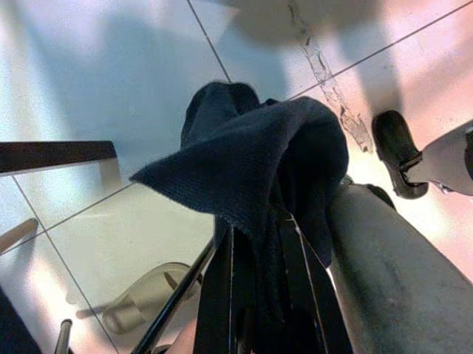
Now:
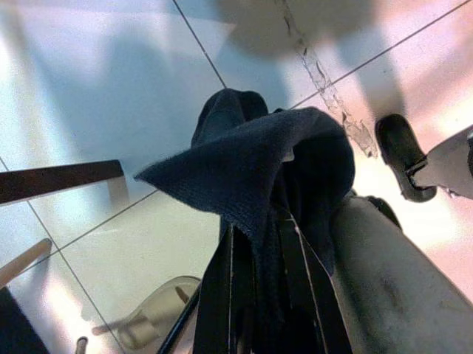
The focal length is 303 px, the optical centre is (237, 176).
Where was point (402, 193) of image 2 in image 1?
[394, 189]
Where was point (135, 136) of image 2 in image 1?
[130, 118]
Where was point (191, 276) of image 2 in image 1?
[179, 263]
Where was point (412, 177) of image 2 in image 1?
[406, 173]
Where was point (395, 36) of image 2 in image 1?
[397, 33]
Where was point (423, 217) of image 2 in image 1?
[413, 214]
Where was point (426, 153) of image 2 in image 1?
[420, 149]
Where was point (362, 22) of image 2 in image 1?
[366, 16]
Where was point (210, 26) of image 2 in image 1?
[213, 10]
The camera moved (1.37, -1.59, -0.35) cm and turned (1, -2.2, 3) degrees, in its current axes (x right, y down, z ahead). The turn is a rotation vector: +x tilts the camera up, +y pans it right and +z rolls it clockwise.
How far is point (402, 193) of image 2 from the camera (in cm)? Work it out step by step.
Match in image 1: (394, 189)
Lens distortion: small
Corrected for the turn = (394, 189) rotated by (-1, 2.2, -3) degrees = (410, 186)
Shift in x = 410 − 402 = 8 px, too small to triangulate
Estimated depth ≈ 63.9 cm
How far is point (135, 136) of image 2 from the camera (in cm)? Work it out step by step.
Match in image 1: (130, 118)
Lens distortion: small
Corrected for the turn = (130, 118) rotated by (-1, 2.2, -3) degrees = (141, 129)
Shift in y = 129 − 136 = -7 px, too small to triangulate
Estimated depth ≈ 70.7 cm
